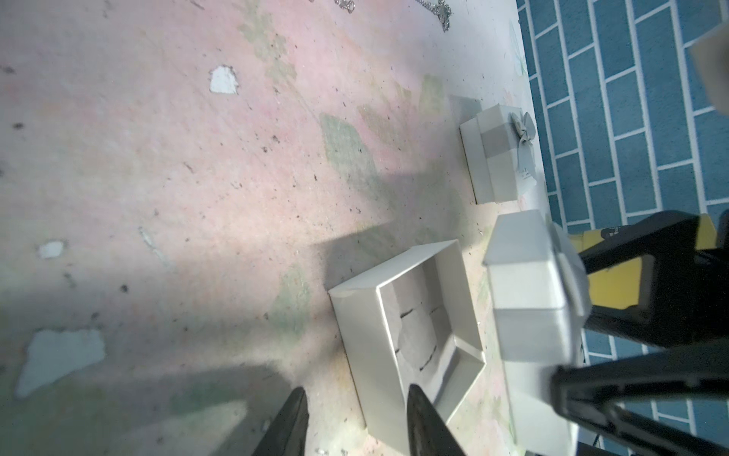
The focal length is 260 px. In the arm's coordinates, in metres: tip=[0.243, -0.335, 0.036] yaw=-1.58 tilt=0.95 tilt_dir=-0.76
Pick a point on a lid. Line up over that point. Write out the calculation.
Lid: at (529, 284)
Where the gripper would land: (323, 376)
Offset right in the image ≈ 0.028 m
Offset up in the image ≈ 0.035 m
Image right, in the arm's axes = (cos(yaw), sin(yaw)) = (cos(-1.58), sin(-1.58)) = (-0.009, -1.000)
Image up, in the arm's axes = (-sin(yaw), cos(yaw)) = (1.000, -0.009)
Move = offset right * image right + offset up * image up = 0.028 * (-0.009, -1.000) + 0.035 * (1.000, -0.009) = (0.035, -0.028) m
Target = tip + move = (0.243, -0.335) + (0.035, -0.028) = (0.278, -0.363) m
Distance to move = sqrt(0.035^2 + (-0.028)^2) = 0.045 m
Lined up to begin with (within 0.02 m)? 0.045 >= 0.02, so no
